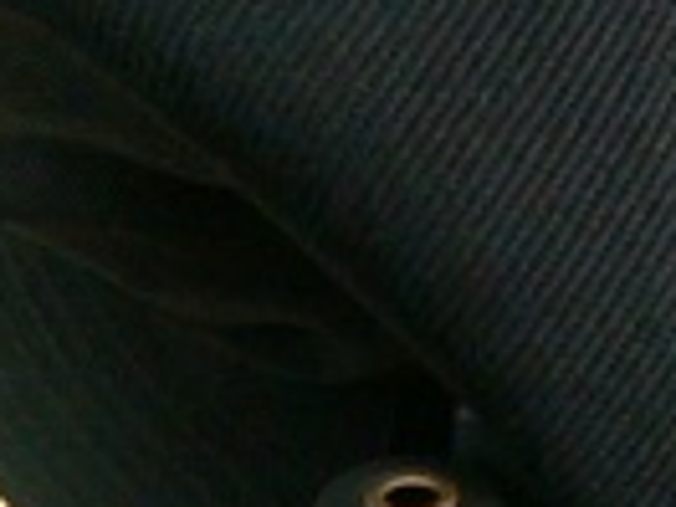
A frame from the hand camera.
Depth estimate for the cloth located at (499, 58), please.

72 mm.

Depth estimate for the spot at (509, 340), please.

74 mm.

Depth estimate for the spot at (509, 69), please.

72 mm.

Depth estimate for the spot at (478, 33), please.

72 mm.

Depth estimate for the spot at (576, 207), please.

72 mm.

Depth estimate for the spot at (330, 94), please.

73 mm.

How far away from the viewer does the spot at (632, 453) sit?

73 mm.

